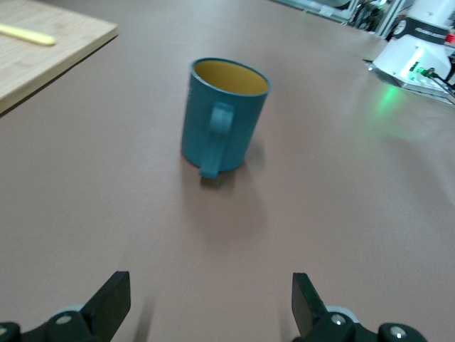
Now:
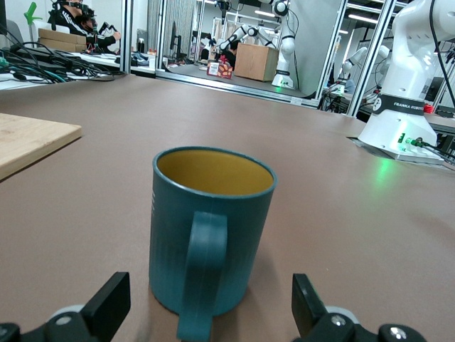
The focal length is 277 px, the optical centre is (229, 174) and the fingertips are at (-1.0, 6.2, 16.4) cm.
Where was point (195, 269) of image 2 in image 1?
[213, 133]
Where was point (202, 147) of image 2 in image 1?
[224, 59]
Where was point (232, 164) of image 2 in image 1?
[243, 73]
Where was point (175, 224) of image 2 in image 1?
[202, 108]
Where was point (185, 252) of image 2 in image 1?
[207, 127]
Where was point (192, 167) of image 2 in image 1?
[216, 72]
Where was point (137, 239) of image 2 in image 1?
[170, 123]
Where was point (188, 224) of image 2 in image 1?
[210, 109]
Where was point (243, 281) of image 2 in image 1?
[241, 154]
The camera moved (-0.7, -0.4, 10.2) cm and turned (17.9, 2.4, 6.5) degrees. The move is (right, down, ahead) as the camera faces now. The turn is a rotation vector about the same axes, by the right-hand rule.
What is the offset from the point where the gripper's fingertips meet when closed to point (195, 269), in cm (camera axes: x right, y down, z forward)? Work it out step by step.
Match in image 1: (213, 133)
Lens distortion: small
With the camera's turn undone = (213, 133) rotated by (-17.9, -2.4, -6.5) degrees = (202, 223)
Parallax in y = 223 − 269 = -46 px
Pixels from centre = 223 − 174 = 49 px
Depth = (focal length × move down − pixels from centre × move ahead) ÷ parallax = (277 × (-0.4) − 49 × 10.2) ÷ (-46) = (-110.8 − 499.8) ÷ (-46) = -610.6 ÷ (-46) = 13.3 cm
Right of the camera = (x − centre x) × depth ÷ focal length = (195 − 229) × 13.3 ÷ 277 = -1.6 cm
Down from the camera = (y − centre y) × depth ÷ focal length = (269 − 174) × 13.3 ÷ 277 = 4.6 cm
From the fingertips = (right, down, depth) − fingertips = (-1.6, 4.6, 13.3) − (-1.0, 6.2, 16.4) = (-0.6, -1.6, -3.1) cm
Would the fingertips close on that exact spot? no
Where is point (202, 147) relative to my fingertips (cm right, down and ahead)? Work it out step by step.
Match in image 1: (224, 59)
Lens distortion: small
With the camera's turn undone = (224, 59) rotated by (-17.9, -2.4, -6.5) degrees = (206, 153)
Parallax in y = 153 − 147 = 6 px, too small to triangulate
Depth by eye ≈ 20.5 cm
Right of the camera = (x − centre x) × depth ÷ focal length = (202 − 229) × 20.5 ÷ 277 = -2.0 cm
Down from the camera = (y − centre y) × depth ÷ focal length = (147 − 174) × 20.5 ÷ 277 = -2.0 cm
From the fingertips = (right, down, depth) − fingertips = (-2.0, -2.0, 20.5) − (-1.0, 6.2, 16.4) = (-1.0, -8.2, 4.1) cm
Would the fingertips close on that exact spot? no
